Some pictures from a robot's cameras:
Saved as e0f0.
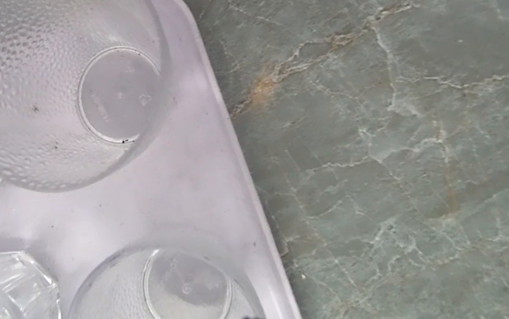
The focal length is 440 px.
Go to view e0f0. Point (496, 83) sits 24 centimeters from the camera.
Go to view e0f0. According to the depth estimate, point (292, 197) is 24 centimeters from the camera.
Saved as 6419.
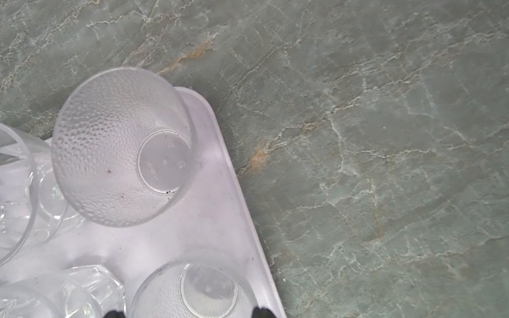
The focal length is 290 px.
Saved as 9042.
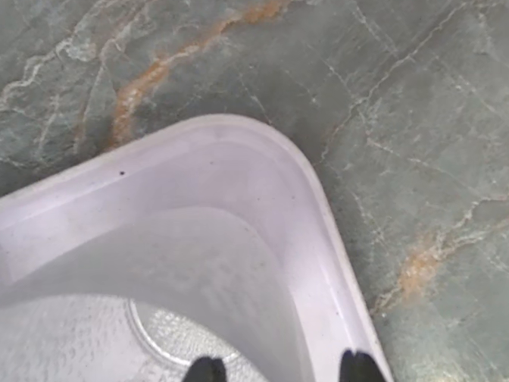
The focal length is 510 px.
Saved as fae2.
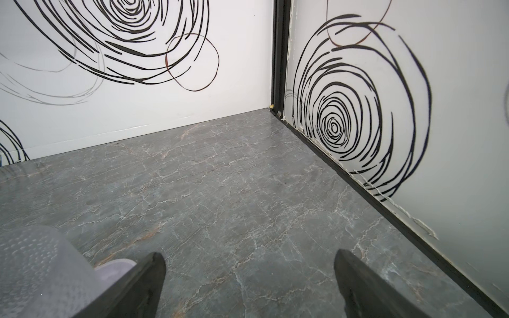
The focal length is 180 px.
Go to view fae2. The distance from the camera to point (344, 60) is 30 centimeters.
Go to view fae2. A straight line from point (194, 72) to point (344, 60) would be 32 centimeters long.
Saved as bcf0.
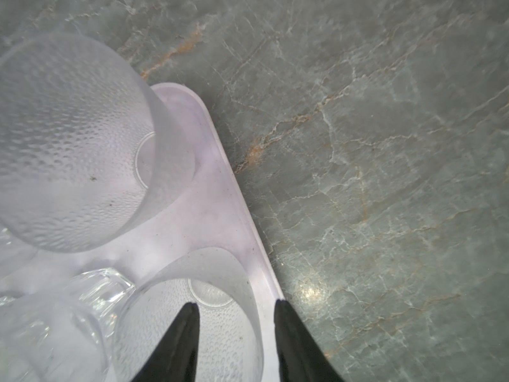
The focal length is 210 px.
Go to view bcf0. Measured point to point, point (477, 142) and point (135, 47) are 28 centimeters apart.
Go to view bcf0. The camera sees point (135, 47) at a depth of 17 centimeters.
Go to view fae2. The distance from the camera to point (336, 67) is 32 centimeters.
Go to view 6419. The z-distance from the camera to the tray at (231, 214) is 23 centimeters.
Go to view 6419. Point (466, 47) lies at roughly 26 centimeters from the camera.
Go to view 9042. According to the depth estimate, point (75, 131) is 18 centimeters from the camera.
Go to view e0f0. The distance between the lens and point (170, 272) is 23 centimeters.
